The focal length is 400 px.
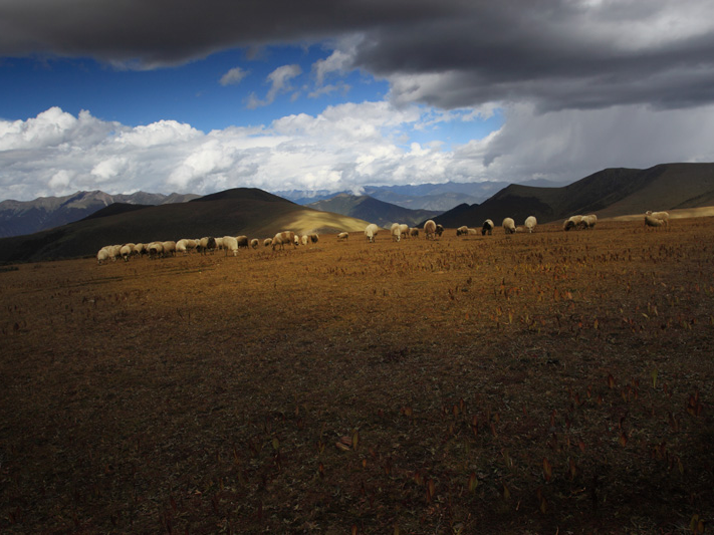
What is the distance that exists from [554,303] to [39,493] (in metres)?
11.8

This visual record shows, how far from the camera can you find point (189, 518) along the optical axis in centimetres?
470

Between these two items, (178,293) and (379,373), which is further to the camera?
(178,293)

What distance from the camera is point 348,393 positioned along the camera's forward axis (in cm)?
725

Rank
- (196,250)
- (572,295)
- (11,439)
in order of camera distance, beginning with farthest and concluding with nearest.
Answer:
(196,250), (572,295), (11,439)

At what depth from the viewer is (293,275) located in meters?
21.8

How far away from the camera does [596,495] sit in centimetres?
422

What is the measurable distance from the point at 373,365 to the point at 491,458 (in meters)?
3.63

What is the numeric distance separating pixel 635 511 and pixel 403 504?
7.85ft

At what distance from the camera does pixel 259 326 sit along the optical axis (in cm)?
1210

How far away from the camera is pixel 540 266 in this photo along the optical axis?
17.5 m

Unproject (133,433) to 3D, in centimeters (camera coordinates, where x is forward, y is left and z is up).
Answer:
(667, 363, -270)

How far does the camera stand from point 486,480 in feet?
15.4

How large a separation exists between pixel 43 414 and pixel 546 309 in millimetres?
11668

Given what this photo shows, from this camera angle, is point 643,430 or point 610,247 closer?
point 643,430

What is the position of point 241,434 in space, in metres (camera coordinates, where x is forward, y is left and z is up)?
(6.31, 1.79, -2.60)

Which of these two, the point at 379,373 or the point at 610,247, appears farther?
the point at 610,247

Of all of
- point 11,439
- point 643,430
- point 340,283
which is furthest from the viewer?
point 340,283

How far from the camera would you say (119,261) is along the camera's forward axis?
131 ft

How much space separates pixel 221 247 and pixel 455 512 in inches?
1882

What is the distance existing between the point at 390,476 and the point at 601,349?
5.43 m

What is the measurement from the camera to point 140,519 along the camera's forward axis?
15.7 ft

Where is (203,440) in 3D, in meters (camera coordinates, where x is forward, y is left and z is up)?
(6.25, 2.35, -2.66)
